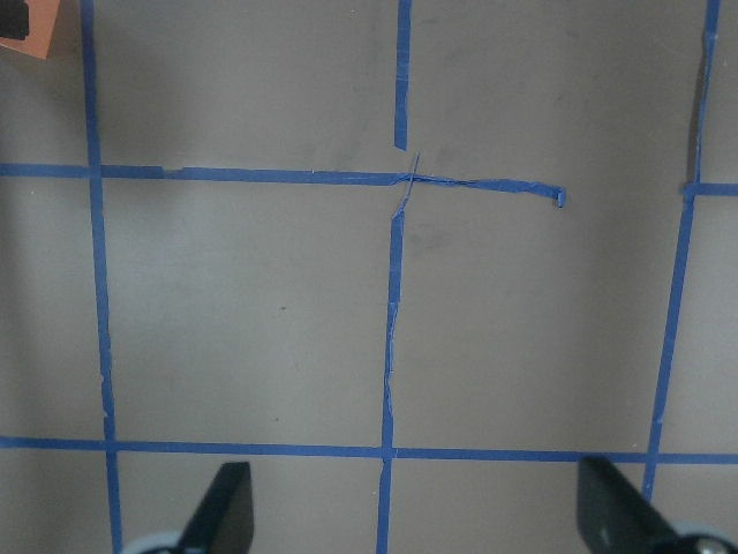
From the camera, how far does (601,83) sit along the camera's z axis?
0.418 metres

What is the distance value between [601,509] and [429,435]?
35.4cm

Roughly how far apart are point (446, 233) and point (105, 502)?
39.0 centimetres

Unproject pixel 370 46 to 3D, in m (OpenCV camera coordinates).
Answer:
(0.000, -0.179, 0.412)

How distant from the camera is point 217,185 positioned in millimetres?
432

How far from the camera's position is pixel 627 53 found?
1.358 ft

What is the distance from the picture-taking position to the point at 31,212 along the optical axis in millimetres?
435

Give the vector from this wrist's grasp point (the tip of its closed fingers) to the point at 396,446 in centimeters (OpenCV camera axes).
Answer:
(1.0, 9.1, 31.5)

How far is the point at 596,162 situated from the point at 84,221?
0.417 meters

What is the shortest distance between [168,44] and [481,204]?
0.899ft

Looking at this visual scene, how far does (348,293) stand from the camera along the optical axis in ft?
1.474

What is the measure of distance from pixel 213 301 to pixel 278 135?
14.7 centimetres

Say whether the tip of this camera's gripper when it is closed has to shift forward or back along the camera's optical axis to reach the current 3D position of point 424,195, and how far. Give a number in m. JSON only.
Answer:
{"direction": "forward", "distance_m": 0.274}

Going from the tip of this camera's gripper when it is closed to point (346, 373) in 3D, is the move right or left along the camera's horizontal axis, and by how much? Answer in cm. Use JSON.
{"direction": "left", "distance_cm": 3.3}

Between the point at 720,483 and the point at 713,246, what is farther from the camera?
the point at 720,483

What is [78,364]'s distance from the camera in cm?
45.9

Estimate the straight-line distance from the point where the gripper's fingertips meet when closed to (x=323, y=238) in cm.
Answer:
29.9

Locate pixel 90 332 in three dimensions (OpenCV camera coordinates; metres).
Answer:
(-0.238, 0.046, 0.454)

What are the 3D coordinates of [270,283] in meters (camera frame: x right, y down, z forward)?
(-0.084, 0.004, 0.447)

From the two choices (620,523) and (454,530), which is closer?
(620,523)

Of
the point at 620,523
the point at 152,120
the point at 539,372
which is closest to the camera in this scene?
the point at 620,523

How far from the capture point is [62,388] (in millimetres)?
463

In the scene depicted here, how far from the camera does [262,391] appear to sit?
1.526 ft

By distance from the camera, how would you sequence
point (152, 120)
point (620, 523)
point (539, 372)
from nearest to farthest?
point (620, 523) < point (152, 120) < point (539, 372)

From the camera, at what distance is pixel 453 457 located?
0.478m

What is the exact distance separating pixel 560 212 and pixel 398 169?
0.138 meters
